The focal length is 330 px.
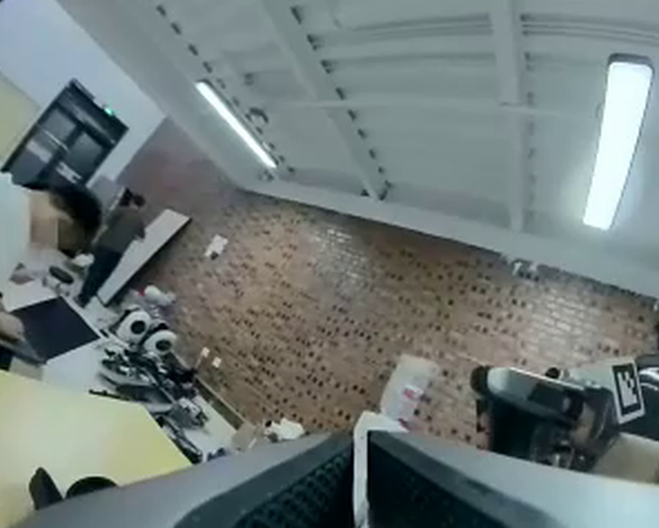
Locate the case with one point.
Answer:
(45, 486)

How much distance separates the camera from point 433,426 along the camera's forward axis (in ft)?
7.416

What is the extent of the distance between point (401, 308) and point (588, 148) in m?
1.890

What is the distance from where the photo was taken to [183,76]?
3.399 metres

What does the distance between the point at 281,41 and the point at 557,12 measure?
1.817m

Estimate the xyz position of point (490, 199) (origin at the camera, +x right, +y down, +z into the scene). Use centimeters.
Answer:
(145.4, -59.1, 280.6)

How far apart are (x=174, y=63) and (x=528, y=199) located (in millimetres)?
3694

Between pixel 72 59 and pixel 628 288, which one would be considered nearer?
pixel 628 288

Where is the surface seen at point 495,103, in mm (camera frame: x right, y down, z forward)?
(1019, -1009, 1829)

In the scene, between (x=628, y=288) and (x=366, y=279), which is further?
(x=366, y=279)

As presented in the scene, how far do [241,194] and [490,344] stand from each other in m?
3.855

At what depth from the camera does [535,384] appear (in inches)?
9.96

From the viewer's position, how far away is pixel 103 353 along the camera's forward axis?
8.926ft

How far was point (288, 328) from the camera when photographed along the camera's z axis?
3.301 m

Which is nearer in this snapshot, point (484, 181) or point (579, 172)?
point (579, 172)

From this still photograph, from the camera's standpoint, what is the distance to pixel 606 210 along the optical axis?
1586mm

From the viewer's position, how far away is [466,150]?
2.473 m

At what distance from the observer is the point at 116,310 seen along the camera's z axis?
4320mm
